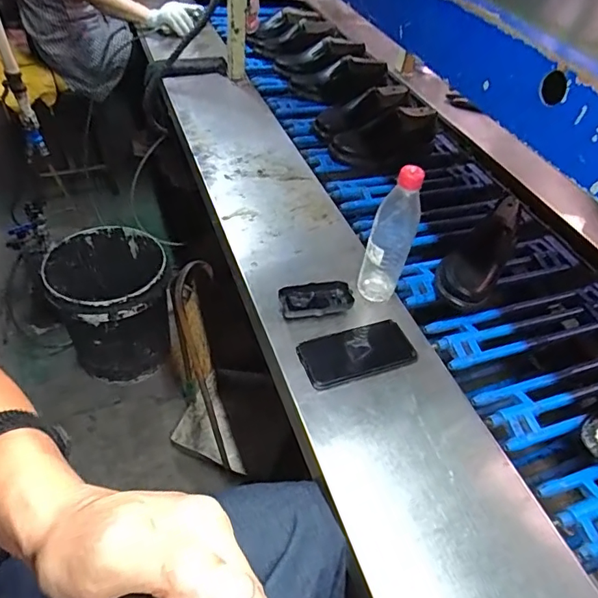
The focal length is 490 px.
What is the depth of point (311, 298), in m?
0.730
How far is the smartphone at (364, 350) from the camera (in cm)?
68.9
